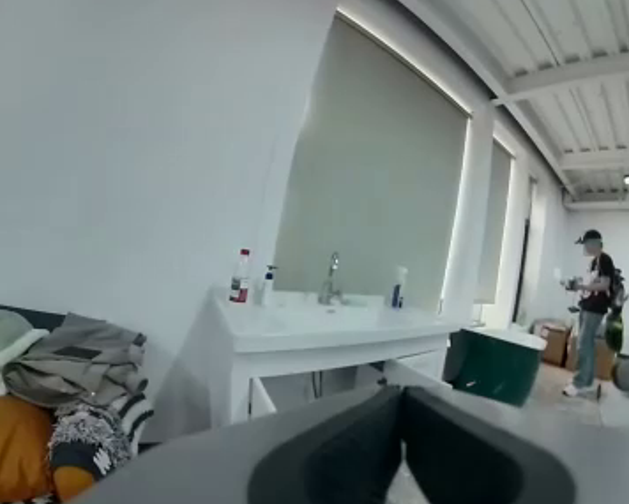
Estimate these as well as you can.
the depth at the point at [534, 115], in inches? Approximately 78.8 in.
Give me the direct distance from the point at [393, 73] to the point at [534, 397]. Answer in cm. Around 286.4 cm, point to point.
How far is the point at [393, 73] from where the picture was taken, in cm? It's roughly 160.5 cm from the lens.
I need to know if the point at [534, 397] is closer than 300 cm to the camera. yes
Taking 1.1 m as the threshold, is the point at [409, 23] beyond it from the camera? yes
